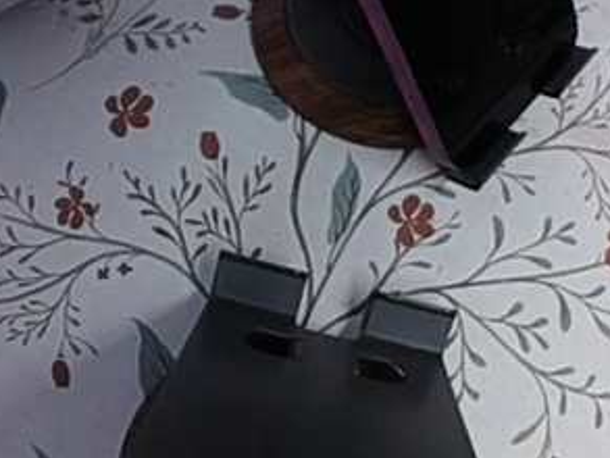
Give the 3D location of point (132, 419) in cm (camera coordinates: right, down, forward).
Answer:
(-4.9, 5.4, 19.1)

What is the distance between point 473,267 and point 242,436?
0.350ft

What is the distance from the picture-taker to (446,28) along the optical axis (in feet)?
0.58

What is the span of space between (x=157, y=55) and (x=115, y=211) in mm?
55

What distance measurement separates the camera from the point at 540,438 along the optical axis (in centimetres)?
19.9

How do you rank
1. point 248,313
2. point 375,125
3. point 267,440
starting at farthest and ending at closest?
1. point 375,125
2. point 248,313
3. point 267,440

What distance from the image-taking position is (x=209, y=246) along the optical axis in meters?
0.21

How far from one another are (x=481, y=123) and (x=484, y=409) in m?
0.08

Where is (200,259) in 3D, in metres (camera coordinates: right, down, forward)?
(-0.031, 0.009, 0.209)

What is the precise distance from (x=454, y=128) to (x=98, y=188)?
0.11m

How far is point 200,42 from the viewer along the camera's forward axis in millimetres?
230

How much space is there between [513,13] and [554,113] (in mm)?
51

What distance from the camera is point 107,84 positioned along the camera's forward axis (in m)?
0.22

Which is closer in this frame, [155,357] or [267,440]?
[267,440]

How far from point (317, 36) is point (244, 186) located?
53mm

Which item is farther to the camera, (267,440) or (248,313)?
(248,313)

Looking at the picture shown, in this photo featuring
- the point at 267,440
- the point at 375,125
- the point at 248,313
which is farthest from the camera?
the point at 375,125

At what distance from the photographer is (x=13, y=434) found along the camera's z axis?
19.1 cm

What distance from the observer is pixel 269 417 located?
142 millimetres

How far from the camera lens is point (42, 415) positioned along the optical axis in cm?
19.4

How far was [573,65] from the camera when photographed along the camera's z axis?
216mm

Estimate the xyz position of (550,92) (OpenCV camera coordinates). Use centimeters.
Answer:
(7.8, -4.3, 21.3)

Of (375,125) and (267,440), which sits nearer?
(267,440)
